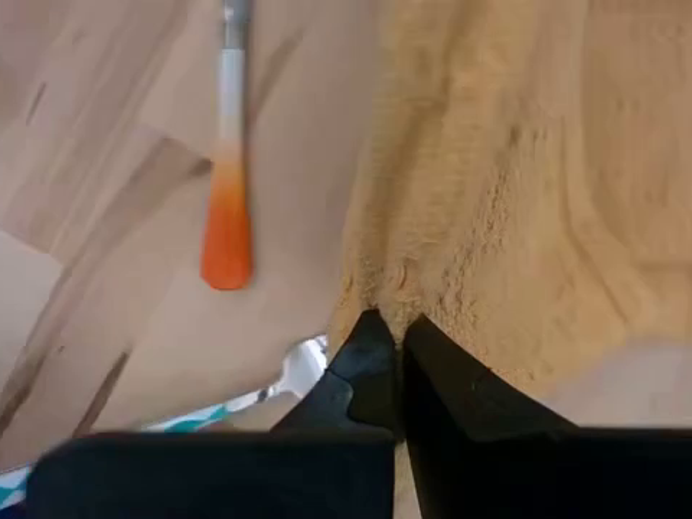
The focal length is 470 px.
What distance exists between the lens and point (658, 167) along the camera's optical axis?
194 mm

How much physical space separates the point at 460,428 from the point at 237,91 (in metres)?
0.173

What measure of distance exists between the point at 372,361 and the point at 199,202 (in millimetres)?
147

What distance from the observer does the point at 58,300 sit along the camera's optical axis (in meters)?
0.209

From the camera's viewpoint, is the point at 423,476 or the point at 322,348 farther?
the point at 322,348

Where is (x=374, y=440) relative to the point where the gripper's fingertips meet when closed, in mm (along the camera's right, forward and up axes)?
(-9, -74, 5)

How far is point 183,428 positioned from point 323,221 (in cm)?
11.8

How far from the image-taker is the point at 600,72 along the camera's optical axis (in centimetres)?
18.9

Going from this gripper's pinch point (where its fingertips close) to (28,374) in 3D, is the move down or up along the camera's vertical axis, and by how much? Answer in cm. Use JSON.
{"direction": "down", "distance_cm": 3.4}

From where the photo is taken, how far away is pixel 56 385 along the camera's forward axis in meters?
0.216

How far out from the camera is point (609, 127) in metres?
0.192

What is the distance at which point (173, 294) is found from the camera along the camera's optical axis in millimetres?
209

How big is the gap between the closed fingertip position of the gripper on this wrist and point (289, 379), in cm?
11.8

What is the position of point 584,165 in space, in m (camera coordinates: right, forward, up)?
(0.100, 0.194, 0.039)

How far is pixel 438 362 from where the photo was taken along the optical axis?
0.254 feet

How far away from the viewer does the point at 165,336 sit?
8.36 inches

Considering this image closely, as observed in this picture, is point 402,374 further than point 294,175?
No

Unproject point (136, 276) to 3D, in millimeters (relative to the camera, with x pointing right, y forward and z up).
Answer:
(-93, 207, -7)

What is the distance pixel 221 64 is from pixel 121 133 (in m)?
0.051

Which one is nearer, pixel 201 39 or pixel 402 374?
pixel 402 374

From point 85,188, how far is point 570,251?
0.688ft

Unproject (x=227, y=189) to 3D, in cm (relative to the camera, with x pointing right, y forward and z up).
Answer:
(-5.1, 20.0, 3.0)

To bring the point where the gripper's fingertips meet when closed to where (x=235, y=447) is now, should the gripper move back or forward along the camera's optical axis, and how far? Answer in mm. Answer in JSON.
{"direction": "back", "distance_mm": 75}

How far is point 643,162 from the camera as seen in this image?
194mm

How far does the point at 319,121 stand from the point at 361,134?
0.060 ft
